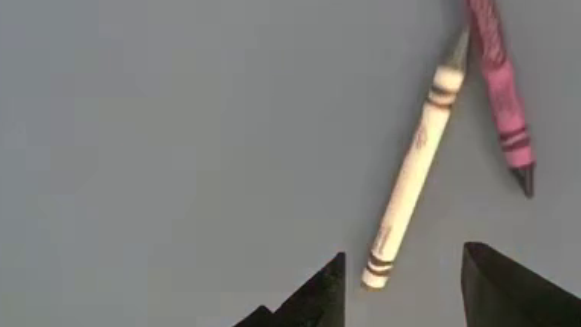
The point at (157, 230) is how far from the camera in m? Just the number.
0.185
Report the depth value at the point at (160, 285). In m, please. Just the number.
0.193
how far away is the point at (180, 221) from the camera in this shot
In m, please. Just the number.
0.183
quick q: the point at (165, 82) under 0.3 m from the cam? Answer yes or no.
Yes
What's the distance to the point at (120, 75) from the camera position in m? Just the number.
0.169
